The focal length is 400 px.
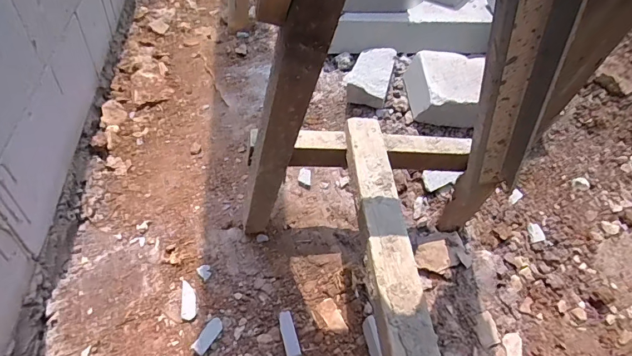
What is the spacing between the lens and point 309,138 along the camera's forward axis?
29.28 inches

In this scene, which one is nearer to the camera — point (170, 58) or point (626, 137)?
point (626, 137)

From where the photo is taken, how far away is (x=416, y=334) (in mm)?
507

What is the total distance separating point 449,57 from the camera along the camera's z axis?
41.21 inches

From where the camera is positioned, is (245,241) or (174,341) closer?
(174,341)

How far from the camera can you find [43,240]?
777mm

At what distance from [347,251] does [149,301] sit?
0.42 metres

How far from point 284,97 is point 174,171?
58.8 centimetres

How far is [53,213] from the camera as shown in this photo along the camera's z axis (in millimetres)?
817

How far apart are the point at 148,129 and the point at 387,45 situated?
72.0 cm

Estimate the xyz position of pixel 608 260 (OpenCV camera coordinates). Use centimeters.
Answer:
(68.4, 19.3, 94.0)

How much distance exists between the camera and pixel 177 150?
1.05 metres

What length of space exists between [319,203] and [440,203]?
30.0 cm

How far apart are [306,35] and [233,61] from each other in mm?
924

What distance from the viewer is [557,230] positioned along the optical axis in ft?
3.16

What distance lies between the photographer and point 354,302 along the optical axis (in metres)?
0.84

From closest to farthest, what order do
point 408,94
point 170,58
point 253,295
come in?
point 253,295 → point 408,94 → point 170,58

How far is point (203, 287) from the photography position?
2.601 ft

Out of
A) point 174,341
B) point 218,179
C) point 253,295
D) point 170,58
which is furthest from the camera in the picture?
point 170,58

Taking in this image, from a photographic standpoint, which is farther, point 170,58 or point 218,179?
point 170,58

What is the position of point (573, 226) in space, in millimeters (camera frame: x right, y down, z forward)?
(622, 116, 973)

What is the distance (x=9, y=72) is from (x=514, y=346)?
3.569 feet

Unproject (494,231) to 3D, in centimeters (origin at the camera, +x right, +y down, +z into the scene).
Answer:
(41.7, 12.6, 94.1)
